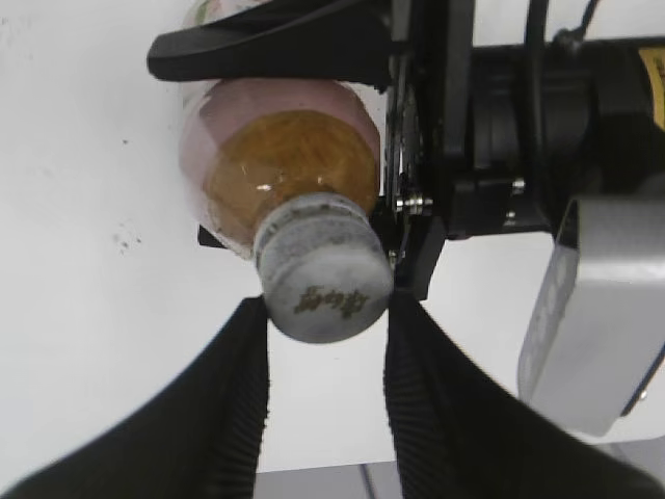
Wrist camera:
how far to strafe and how far to raise or lower to aim at the bottle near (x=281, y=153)
In inches, please. Answer in JSON. Count right and up as positive. Answer: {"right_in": -0.5, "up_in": 1.4}
Sideways move to line up with the white cap, please. In inches, please. Answer in JSON. Use signs: + is right. Answer: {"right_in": -0.1}
How deep is the bottle relative to the fingertips, in the gripper's pointing direction in inches? Answer in JSON. Answer: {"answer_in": 1.3}
Looking at this wrist-camera photo, should the end effector go up or down to be pointed right at the white cap? Answer in JSON. Answer: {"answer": "up"}
Compute the depth of the white cap in camera coordinates. In inches, please. Answer in JSON. Answer: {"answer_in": 4.3}
